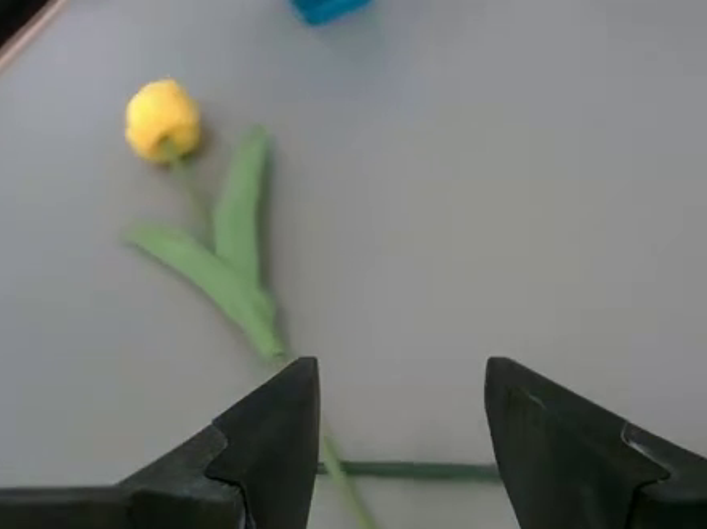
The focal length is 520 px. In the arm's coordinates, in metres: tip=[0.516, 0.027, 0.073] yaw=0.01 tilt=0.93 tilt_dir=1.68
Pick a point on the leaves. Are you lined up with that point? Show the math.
Leaves: at (222, 255)
Going straight down, the gripper lands at: (416, 464)
Gap right in the image ≈ -0.070 m
Gap up in the image ≈ 0.081 m
Image right, in the arm's axes = (cos(yaw), sin(yaw)) = (cos(0.01), sin(0.01)) = (1.000, 0.010)
Image up, in the arm's axes = (-sin(yaw), cos(yaw)) = (-0.010, 1.000)
Move = gap right × image right + gap up × image up = -0.070 × (1.000, 0.010) + 0.081 × (-0.010, 1.000) = (-0.071, 0.080) m
Goal = tip + move = (0.516, 0.027) + (-0.071, 0.080) = (0.445, 0.107) m
Distance to move = √((-0.071)² + 0.080²) = 0.107 m
Lined up (within 0.02 m)? 0.107 ≥ 0.02, so no
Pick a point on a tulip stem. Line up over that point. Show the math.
Tulip stem: at (257, 313)
Going straight down, the gripper lands at: (416, 464)
Gap right in the image ≈ -0.053 m
Gap up in the image ≈ 0.054 m
Image right, in the arm's axes = (cos(yaw), sin(yaw)) = (cos(0.01), sin(0.01)) = (1.000, 0.010)
Image up, in the arm's axes = (-sin(yaw), cos(yaw)) = (-0.010, 1.000)
Move = gap right × image right + gap up × image up = -0.053 × (1.000, 0.010) + 0.054 × (-0.010, 1.000) = (-0.054, 0.053) m
Goal = tip + move = (0.516, 0.027) + (-0.054, 0.053) = (0.462, 0.080) m
Distance to move = √((-0.054)² + 0.053²) = 0.076 m
Lined up before the move (within 0.02 m)? 0.076 ≥ 0.02, so no
